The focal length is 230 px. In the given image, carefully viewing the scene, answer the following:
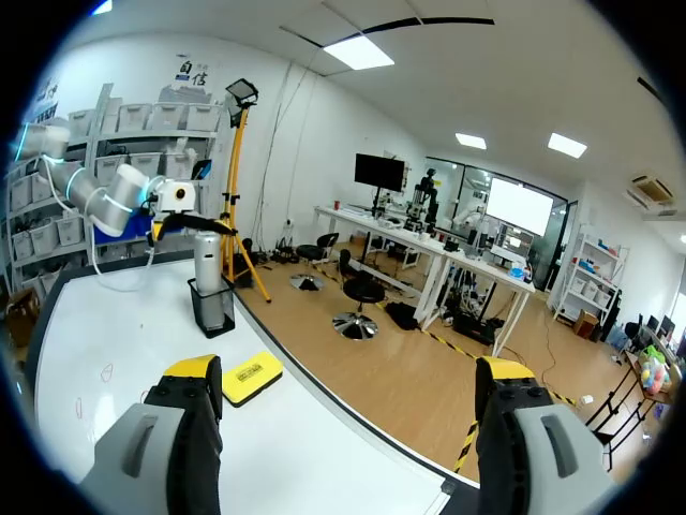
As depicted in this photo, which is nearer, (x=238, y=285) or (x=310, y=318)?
(x=310, y=318)

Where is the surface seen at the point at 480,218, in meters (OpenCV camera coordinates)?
(1.615, -0.544, 2.397)

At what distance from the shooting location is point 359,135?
3428 millimetres

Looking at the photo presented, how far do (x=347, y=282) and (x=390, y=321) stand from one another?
0.618 meters

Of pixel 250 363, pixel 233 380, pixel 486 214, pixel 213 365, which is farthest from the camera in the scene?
pixel 486 214

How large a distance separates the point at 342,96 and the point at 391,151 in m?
1.730

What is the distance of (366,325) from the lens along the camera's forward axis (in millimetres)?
1792

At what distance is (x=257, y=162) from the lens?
2376 millimetres

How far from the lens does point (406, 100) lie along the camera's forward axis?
9.404 feet

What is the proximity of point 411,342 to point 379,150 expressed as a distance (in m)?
3.577

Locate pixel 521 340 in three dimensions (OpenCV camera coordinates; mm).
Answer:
(2008, 905, 1948)

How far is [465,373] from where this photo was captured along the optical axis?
1406mm

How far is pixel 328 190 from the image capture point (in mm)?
3388

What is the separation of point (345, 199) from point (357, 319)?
97.67 inches

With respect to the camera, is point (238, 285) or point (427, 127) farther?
point (427, 127)

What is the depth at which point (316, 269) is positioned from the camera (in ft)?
9.018

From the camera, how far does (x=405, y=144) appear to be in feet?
14.812

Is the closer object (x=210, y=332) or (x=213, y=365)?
(x=213, y=365)

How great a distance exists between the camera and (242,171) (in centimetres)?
227.8

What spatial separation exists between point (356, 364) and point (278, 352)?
3.777ft

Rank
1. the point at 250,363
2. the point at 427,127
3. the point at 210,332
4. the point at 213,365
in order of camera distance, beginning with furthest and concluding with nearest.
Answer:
the point at 427,127 → the point at 210,332 → the point at 250,363 → the point at 213,365

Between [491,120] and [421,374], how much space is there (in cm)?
364.4

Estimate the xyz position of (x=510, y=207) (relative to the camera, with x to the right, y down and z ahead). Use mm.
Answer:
(1418, -483, 1568)
